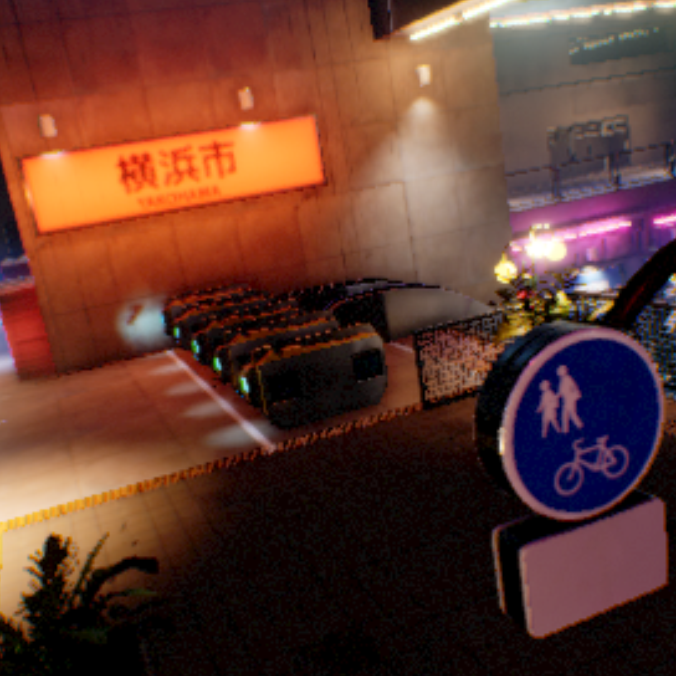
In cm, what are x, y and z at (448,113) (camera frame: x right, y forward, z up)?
(283, 2058, 573)

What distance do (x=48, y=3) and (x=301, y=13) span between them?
5.59 meters

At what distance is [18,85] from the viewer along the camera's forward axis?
16.8 metres

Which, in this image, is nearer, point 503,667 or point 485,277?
point 503,667

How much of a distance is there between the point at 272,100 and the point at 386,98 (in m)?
2.96

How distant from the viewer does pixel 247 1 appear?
60.0 ft

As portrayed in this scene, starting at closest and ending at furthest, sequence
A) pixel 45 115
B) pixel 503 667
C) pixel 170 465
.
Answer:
pixel 503 667
pixel 170 465
pixel 45 115

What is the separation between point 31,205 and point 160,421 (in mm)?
6762

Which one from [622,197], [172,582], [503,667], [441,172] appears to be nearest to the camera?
[503,667]

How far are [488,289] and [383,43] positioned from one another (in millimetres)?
6918

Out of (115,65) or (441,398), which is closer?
(441,398)

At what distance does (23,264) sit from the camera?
2547cm

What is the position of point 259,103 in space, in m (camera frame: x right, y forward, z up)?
(-1.83, 18.75, 5.45)

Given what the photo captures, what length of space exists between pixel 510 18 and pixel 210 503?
27.0m

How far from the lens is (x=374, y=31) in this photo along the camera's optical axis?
1940 cm

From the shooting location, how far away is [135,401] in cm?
1466

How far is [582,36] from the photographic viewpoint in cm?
5068

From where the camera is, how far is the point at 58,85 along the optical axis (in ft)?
56.1

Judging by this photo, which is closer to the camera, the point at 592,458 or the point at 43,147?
the point at 592,458

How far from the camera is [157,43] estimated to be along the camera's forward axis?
1772 centimetres

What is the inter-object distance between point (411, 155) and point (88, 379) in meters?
9.67

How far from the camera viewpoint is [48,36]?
16905 millimetres

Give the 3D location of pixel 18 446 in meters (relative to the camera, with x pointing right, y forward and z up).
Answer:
(-5.28, 13.09, -1.80)
